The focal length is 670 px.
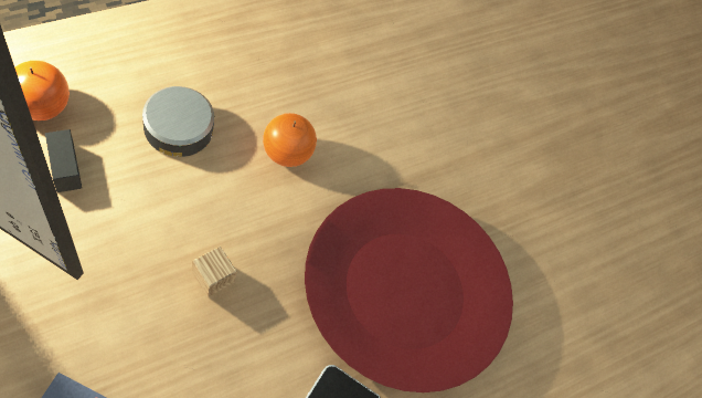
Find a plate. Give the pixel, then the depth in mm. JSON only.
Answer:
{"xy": [408, 290], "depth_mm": 793}

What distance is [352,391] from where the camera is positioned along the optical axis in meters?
0.717

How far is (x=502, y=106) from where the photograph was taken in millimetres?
964

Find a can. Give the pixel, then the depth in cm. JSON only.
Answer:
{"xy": [178, 121], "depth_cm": 79.2}

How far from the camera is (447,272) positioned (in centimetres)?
81.6

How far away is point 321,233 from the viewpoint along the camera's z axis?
0.780 m

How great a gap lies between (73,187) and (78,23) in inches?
9.71

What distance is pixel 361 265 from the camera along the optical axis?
2.604ft

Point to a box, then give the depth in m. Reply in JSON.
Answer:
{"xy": [63, 160], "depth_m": 0.737}

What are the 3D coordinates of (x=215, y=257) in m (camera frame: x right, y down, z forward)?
(-0.148, 0.063, 0.724)

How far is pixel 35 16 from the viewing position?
1.893 m

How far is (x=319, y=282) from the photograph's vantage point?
757 mm

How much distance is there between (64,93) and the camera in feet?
2.512

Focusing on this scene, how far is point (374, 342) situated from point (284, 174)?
0.770ft

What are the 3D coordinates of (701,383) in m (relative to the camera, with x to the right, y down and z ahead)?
(0.422, 0.222, 0.831)
